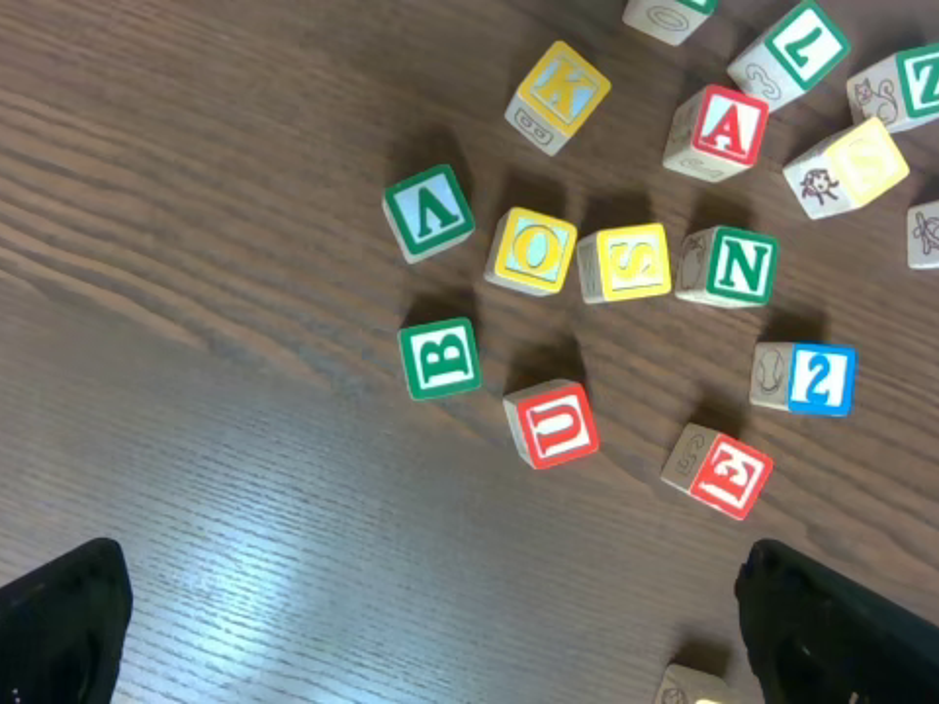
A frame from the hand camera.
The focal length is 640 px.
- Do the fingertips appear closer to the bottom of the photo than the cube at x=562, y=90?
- yes
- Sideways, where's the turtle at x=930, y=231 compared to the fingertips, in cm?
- right: 23.5 cm
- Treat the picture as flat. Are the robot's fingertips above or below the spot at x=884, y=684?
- above
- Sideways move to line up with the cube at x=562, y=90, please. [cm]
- right: 5.6 cm
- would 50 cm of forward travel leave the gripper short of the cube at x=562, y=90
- no
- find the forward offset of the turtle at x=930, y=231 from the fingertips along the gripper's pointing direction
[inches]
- ~8.6 in
